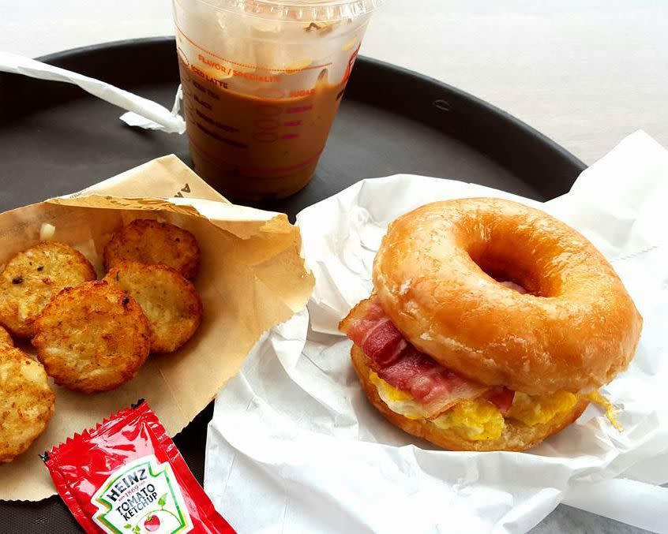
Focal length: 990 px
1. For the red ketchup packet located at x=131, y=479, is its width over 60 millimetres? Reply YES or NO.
NO.
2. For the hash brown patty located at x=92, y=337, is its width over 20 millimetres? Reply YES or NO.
YES.
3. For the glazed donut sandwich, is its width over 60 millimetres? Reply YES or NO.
YES.
